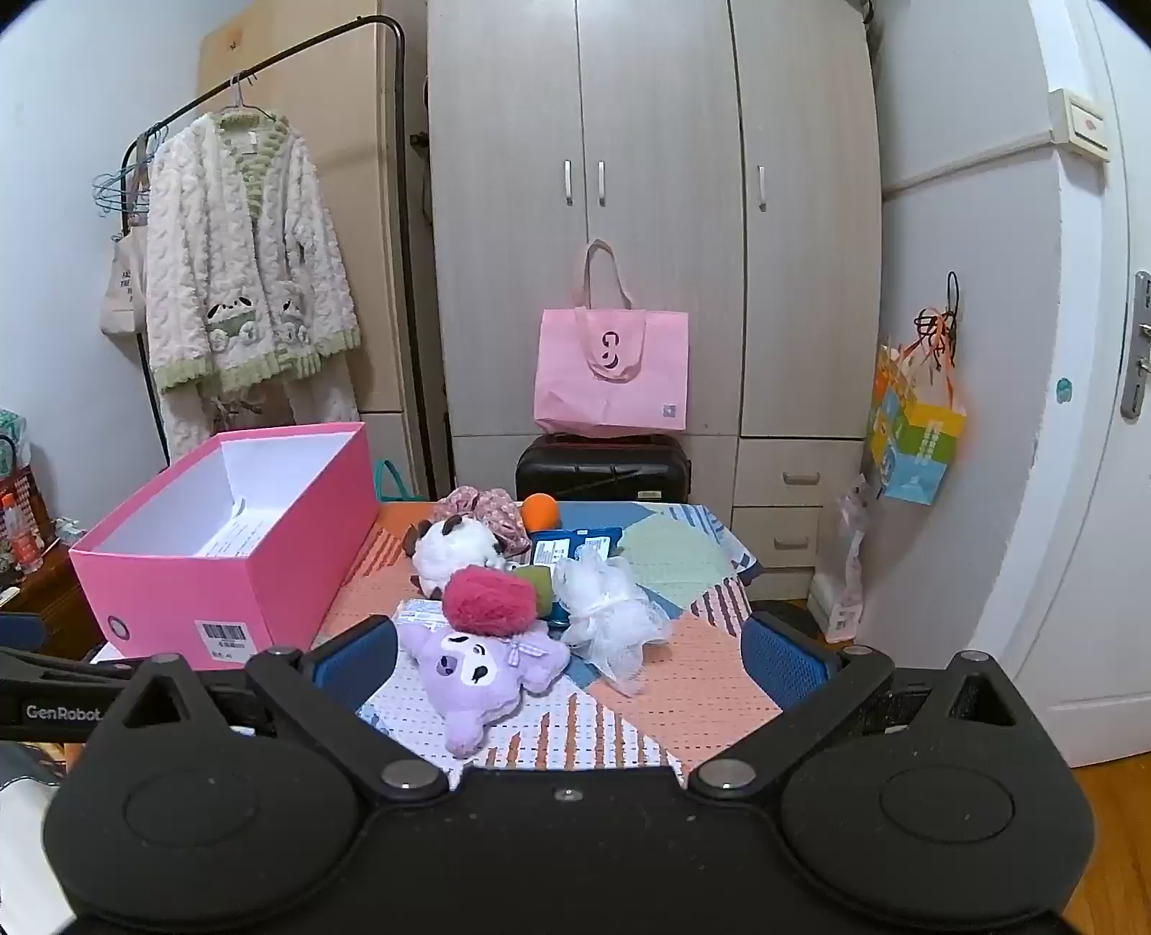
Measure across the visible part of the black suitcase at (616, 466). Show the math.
Real size ≈ 35.2 cm
Endpoints: (517, 465), (690, 468)
Size in pixels = sqrt((690 - 517)^2 + (468 - 465)^2) = 173 px
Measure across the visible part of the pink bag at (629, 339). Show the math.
Real size ≈ 31.2 cm
Endpoints: (539, 335), (688, 343)
Size in pixels = sqrt((688 - 539)^2 + (343 - 335)^2) = 149 px
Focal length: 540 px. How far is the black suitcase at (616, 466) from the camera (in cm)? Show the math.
Distance = focal length * real size / size in pixels = 540 * 35.2 / 173 = 109.9 cm
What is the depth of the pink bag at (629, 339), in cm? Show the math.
Distance = focal length * real size / size in pixels = 540 * 31.2 / 149 = 113.1 cm
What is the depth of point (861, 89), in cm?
82.3
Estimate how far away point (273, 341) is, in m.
1.01
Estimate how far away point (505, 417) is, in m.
1.26
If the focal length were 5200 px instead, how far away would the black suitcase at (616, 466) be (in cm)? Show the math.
Distance = focal length * real size / size in pixels = 5200 * 35.2 / 173 = 1058.0 cm
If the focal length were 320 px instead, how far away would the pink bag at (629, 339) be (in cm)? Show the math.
Distance = focal length * real size / size in pixels = 320 * 31.2 / 149 = 67.0 cm
